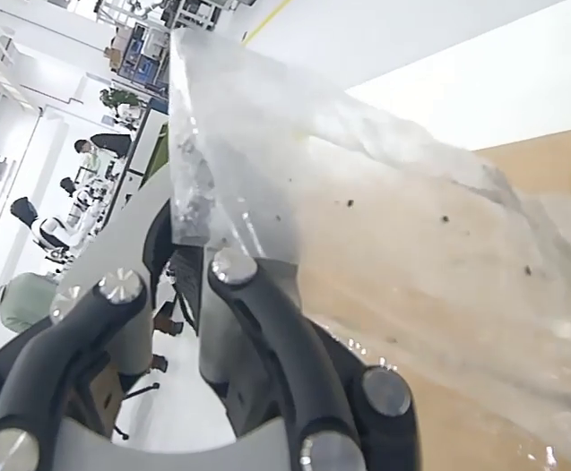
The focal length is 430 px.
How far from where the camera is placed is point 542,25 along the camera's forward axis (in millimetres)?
452

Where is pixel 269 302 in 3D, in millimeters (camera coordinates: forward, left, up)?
(83, 4, -12)

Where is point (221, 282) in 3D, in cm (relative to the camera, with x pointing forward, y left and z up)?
(8.5, 1.3, -0.9)

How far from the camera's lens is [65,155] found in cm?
599.7

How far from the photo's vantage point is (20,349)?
7.4 cm

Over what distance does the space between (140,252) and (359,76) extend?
2142mm

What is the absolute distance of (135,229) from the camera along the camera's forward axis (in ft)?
0.320

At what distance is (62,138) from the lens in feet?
19.539

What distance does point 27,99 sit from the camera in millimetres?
5607

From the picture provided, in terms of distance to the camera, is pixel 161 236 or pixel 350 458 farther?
pixel 161 236

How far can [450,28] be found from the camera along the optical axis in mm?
1603

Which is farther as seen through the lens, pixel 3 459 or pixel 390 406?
pixel 390 406

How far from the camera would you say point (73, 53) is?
4866mm

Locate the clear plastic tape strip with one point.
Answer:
(367,216)

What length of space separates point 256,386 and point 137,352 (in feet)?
0.077

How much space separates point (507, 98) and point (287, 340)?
1.608 ft

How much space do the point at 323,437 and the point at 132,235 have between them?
5.8 cm
